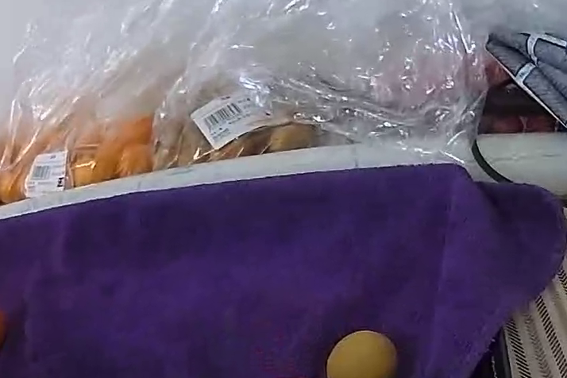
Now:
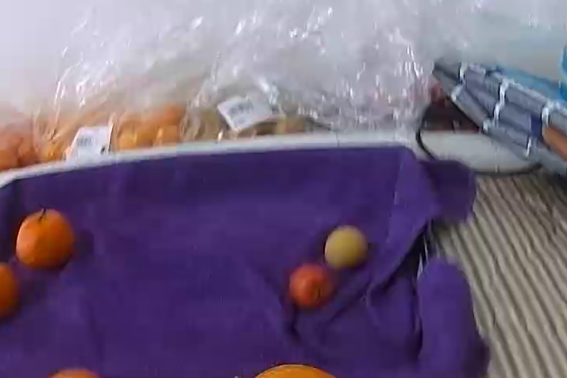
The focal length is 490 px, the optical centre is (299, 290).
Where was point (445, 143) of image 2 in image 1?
[511, 153]
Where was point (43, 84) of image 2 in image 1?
[2, 101]
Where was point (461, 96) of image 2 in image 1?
[532, 80]
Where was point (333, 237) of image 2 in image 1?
[342, 347]
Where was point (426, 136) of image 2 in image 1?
[485, 145]
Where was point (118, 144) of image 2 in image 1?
[75, 176]
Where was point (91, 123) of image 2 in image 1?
[50, 146]
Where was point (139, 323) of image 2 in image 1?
out of view
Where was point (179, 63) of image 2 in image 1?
[148, 59]
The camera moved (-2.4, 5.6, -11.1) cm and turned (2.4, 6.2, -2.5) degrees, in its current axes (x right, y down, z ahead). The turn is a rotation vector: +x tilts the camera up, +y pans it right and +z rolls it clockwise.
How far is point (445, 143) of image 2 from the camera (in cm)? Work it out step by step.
Same point in image 1: (511, 153)
Lens distortion: too large to triangulate
Depth by eye ~ 34.9 cm
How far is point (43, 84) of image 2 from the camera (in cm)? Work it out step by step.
Same point in image 1: (2, 101)
Lens distortion: too large to triangulate
Depth by eye ~ 46.5 cm
